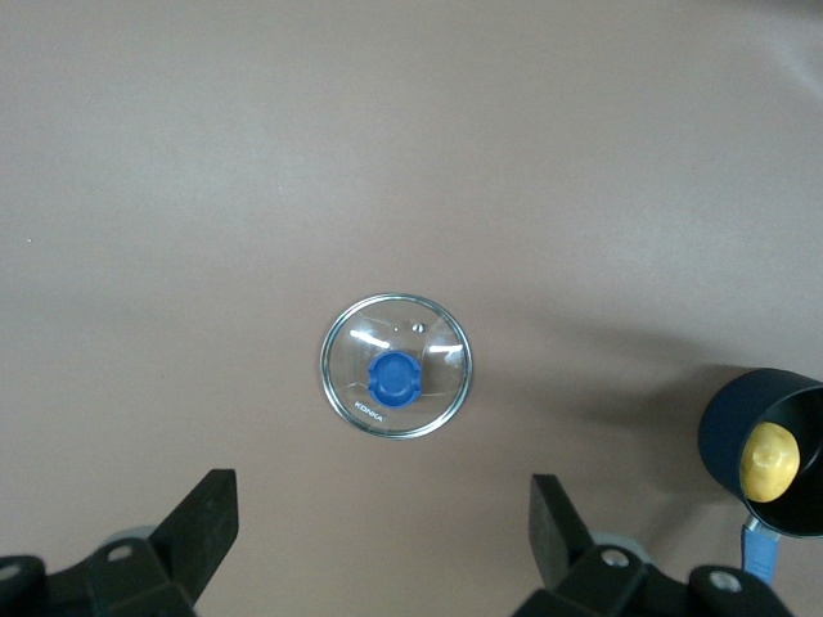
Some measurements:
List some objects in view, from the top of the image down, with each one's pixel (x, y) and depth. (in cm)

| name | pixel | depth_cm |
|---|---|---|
| glass pot lid | [397, 366] | 51.4 |
| dark blue pot | [794, 401] | 56.5 |
| yellow potato | [770, 456] | 52.3 |

